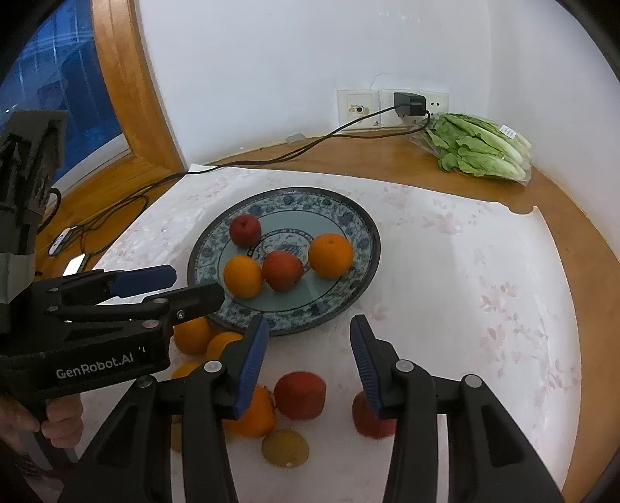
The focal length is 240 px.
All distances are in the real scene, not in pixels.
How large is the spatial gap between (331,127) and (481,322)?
435 millimetres

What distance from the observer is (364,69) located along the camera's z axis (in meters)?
0.344

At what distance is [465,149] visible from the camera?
290mm

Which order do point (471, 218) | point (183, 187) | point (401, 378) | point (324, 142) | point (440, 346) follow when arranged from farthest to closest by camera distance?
point (324, 142) > point (183, 187) > point (471, 218) > point (440, 346) > point (401, 378)

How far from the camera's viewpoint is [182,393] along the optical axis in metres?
0.065

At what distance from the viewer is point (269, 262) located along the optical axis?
18.1 centimetres

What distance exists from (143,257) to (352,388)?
280 mm

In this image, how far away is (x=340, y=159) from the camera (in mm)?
352

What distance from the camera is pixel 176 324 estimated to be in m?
0.105

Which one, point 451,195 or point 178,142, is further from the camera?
point 178,142

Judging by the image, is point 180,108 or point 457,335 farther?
point 180,108

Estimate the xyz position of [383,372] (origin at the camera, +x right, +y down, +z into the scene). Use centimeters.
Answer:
(2.6, 4.0, 7.5)

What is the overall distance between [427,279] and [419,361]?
2.87 inches

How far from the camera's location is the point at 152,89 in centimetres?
28.0

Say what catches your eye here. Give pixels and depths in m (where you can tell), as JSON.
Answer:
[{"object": "wall socket", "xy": [436, 103], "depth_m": 0.394}, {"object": "bagged lettuce", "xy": [479, 149], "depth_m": 0.273}, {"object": "charger cable", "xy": [272, 162]}, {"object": "blue-patterned plate", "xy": [360, 231], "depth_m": 0.216}]

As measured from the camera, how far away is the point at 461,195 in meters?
0.265

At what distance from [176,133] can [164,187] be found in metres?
0.110

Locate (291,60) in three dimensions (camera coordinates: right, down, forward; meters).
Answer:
(-0.033, -0.361, 0.318)
